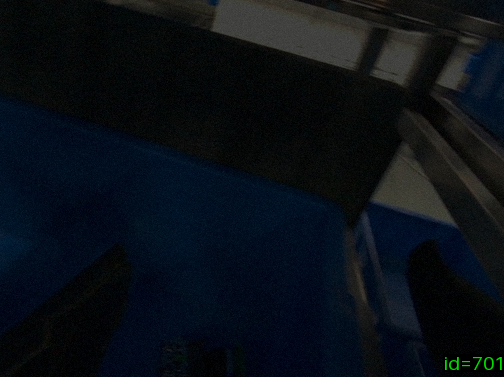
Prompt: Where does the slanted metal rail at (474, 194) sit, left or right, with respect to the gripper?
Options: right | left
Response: right

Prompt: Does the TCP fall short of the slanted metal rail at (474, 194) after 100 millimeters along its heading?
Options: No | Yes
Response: Yes

